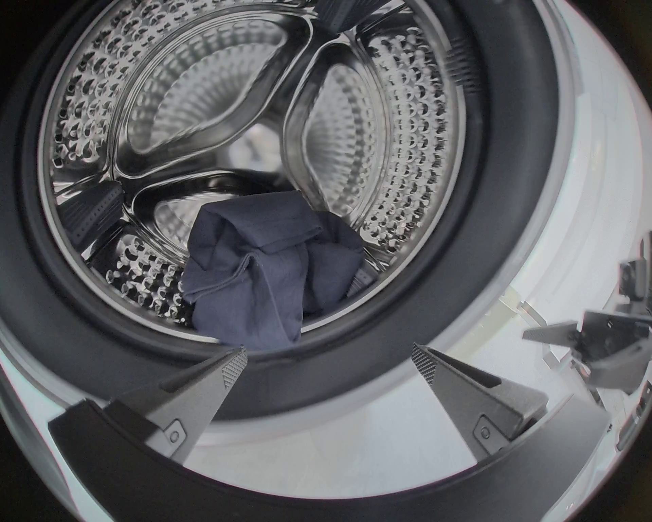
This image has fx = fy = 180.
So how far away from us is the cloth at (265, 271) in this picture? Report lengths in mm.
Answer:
Looks like 157 millimetres.
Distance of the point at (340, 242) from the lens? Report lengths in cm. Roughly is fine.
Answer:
It's 23 centimetres away.
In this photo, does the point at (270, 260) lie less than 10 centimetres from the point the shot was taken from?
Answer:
No.
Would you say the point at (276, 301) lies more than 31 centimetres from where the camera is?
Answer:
No.
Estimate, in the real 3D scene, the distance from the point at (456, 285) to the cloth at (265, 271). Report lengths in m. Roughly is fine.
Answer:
Around 0.16 metres.
